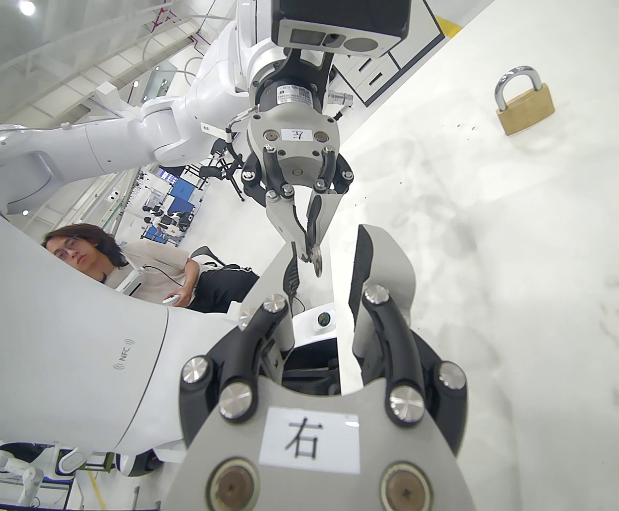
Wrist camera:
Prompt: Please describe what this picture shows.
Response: Two robotic grippers face each other beside a white surface holding a brass padlock, while a seated person is visible on the left.

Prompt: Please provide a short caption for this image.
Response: Robotic grippers beside a padlock on a white surface.

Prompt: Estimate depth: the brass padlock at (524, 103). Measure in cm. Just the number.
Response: 20.0

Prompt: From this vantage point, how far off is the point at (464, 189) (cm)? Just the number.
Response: 23.9

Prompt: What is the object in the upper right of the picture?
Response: A brass padlock

